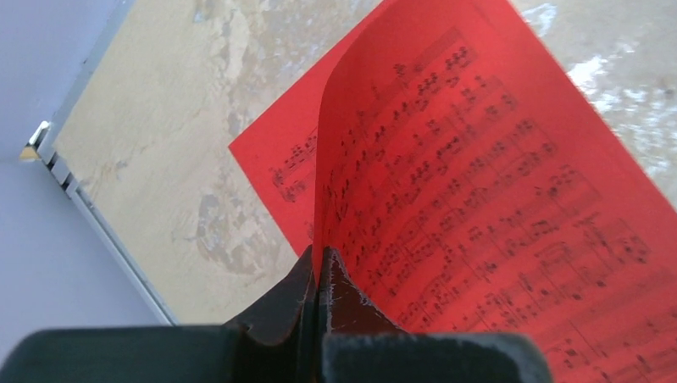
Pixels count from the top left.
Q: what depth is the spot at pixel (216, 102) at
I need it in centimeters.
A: 28.8 cm
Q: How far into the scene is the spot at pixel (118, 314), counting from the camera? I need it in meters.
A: 0.358 m
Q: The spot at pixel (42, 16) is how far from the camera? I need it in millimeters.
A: 305 mm
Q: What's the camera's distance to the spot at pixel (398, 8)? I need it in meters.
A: 0.222 m
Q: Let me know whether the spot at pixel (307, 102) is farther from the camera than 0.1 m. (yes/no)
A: yes
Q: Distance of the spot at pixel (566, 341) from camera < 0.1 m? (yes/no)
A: no
